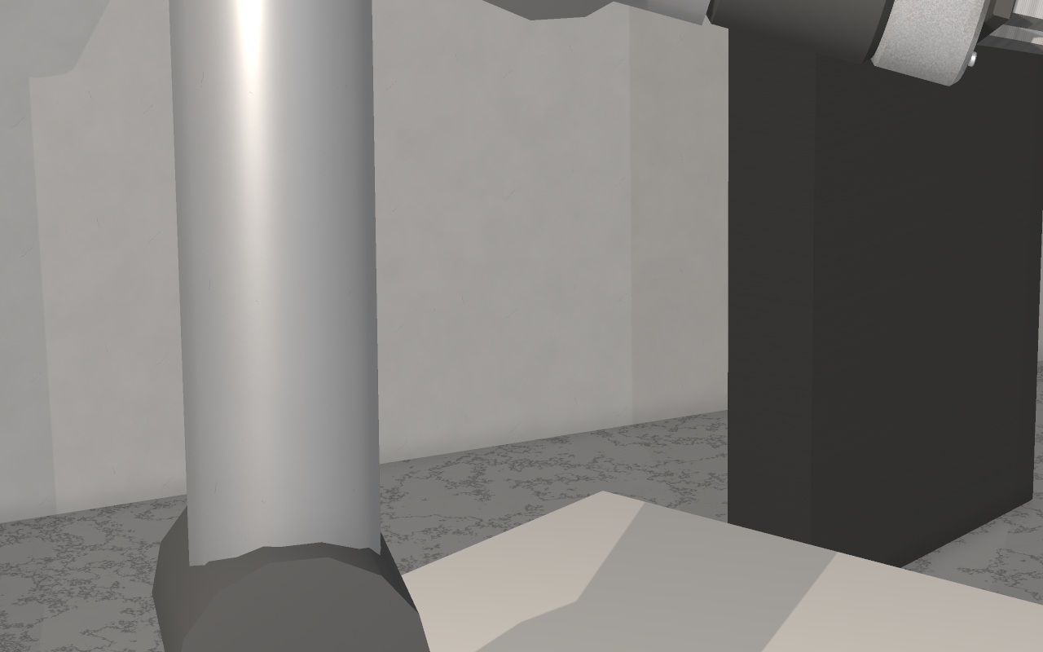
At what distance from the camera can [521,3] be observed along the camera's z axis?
886 millimetres

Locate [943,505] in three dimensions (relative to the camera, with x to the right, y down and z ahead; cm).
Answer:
(60.4, 25.7, 391.4)

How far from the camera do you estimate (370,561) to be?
0.866 m

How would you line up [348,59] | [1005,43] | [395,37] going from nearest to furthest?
[348,59] → [1005,43] → [395,37]

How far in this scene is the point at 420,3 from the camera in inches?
164.45

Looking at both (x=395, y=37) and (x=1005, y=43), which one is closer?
(x=1005, y=43)

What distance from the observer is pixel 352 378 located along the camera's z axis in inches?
33.77

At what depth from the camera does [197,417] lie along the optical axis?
2.829 feet

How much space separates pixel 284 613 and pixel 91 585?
10.039ft

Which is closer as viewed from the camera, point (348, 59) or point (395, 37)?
point (348, 59)

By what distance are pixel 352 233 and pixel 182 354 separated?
7.0cm

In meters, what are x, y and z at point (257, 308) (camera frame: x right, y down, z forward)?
(-0.081, -0.005, 0.840)

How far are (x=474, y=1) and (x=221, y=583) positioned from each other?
3411 millimetres

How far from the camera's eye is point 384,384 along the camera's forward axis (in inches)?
169.71

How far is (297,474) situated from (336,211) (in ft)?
0.277

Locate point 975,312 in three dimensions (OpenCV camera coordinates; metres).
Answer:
(0.648, -0.019, 3.894)

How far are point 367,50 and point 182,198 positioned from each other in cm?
7.4

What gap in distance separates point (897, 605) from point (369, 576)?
611 millimetres

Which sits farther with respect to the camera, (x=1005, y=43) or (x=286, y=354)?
(x=1005, y=43)

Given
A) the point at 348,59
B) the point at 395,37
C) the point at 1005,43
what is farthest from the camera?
the point at 395,37

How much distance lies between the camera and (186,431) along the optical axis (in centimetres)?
87.4

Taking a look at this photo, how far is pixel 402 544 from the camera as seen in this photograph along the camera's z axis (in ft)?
13.083

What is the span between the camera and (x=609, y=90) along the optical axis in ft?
14.252
